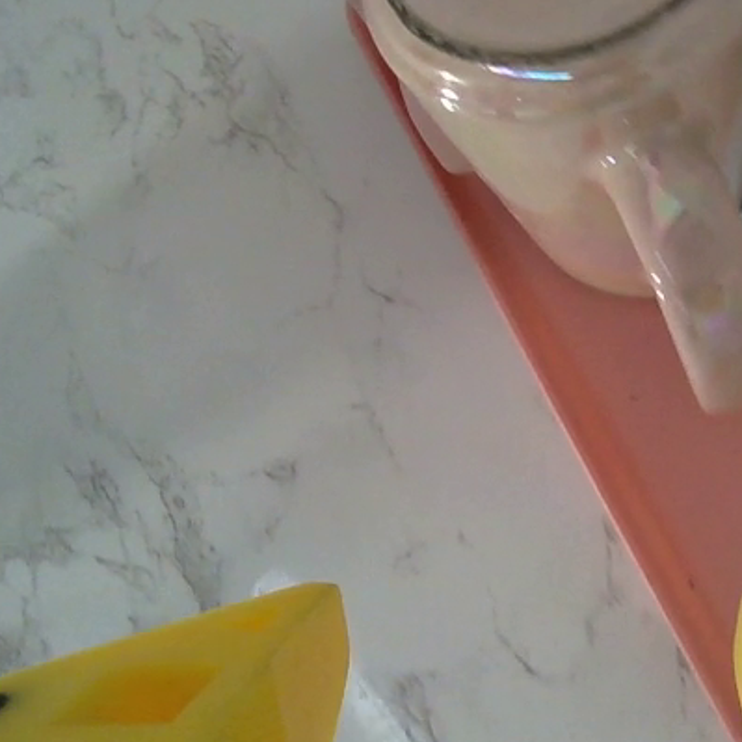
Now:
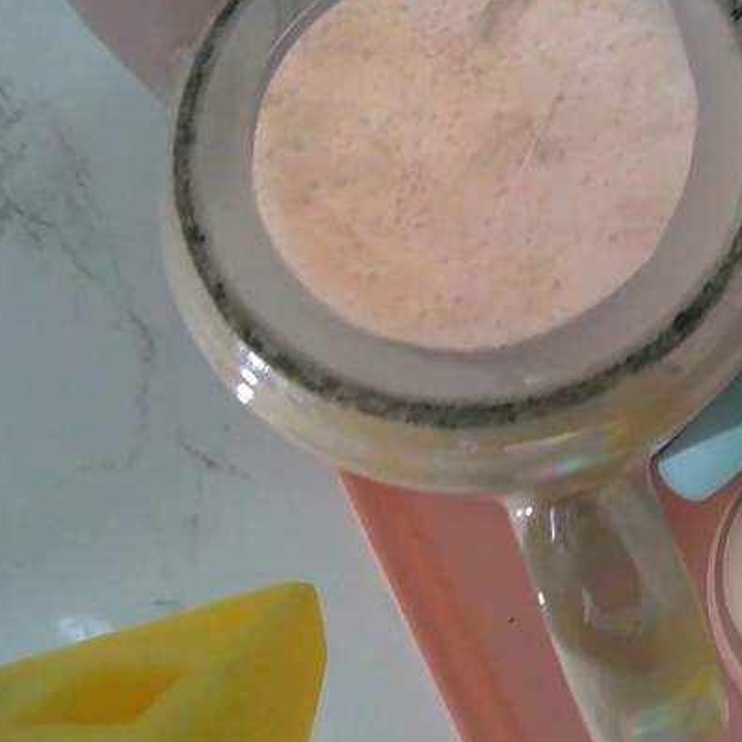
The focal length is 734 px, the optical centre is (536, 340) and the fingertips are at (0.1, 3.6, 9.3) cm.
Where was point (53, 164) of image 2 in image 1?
[264, 92]
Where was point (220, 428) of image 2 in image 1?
[394, 273]
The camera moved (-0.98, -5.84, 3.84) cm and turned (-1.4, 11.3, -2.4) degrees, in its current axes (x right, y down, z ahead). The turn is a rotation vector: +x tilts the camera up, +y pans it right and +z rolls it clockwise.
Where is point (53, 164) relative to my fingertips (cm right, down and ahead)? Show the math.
Same point in image 1: (264, 92)
Lens distortion: small
Corrected for the turn = (264, 92) rotated by (1.4, -11.3, 2.4) degrees = (93, 30)
Disparity in y = 30 − 164 = -134 px
Pixels from centre = 30 − 340 = -310 px
Depth = (focal length × move down − pixels from centre × move ahead) / disparity = (734 × (-5.84) − (-310) × 3.84) / (-134) = (-4286.56 − (-1190.4)) / (-134) = -3096.16 / (-134) = 23.1 cm
Right of the camera ≈ -15.4 cm
Down from the camera ≈ -5.6 cm
From the fingertips = (right, down, depth) − fingertips = (-15.4, -5.6, 23.1) − (0.1, 3.6, 9.3) = (-15.5, -9.2, 13.8) cm
Would closing now pinch that exact spot? no
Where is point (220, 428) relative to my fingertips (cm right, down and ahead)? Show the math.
Same point in image 1: (394, 273)
Lens distortion: small
Corrected for the turn = (394, 273) rotated by (1.4, -11.3, 2.4) degrees = (239, 241)
Disparity in y = 241 − 428 = -187 px
Pixels from centre = 241 − 340 = -99 px
Depth = (focal length × move down − pixels from centre × move ahead) / disparity = (734 × (-5.84) − (-99) × 3.84) / (-187) = (-4286.56 − (-380.16)) / (-187) = -3906.4 / (-187) = 20.9 cm
Right of the camera = (x − centre x) × depth / focal length = (220 − 536) × 20.9 / 734 = -9.0 cm
Down from the camera = (y − centre y) × depth / focal length = (428 − 340) × 20.9 / 734 = 2.5 cm
From the fingertips = (right, down, depth) − fingertips = (-9.0, 2.5, 20.9) − (0.1, 3.6, 9.3) = (-9.1, -1.1, 11.6) cm
Would closing now pinch that exact spot? no
